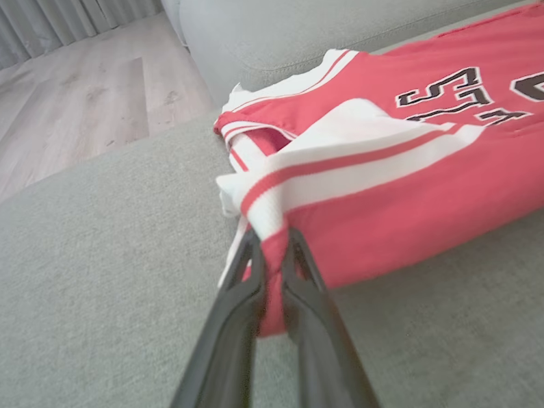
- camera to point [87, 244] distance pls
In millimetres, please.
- 226 millimetres.
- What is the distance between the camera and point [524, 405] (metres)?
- 0.107 metres.
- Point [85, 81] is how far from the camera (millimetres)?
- 1895 millimetres.
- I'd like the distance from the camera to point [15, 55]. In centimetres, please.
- 283.7 centimetres.
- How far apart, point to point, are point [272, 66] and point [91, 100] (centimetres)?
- 143.5 centimetres.
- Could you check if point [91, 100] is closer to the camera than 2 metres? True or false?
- True.
